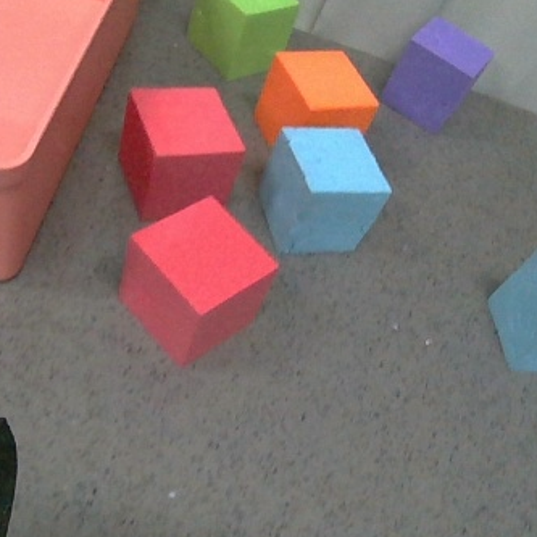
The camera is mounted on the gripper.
Before I do anything, I need to know how wide the purple cube at <441, 65> is. Measure in millimeters. No need to be exact. Say it as you would aloud.
sixty-three millimetres
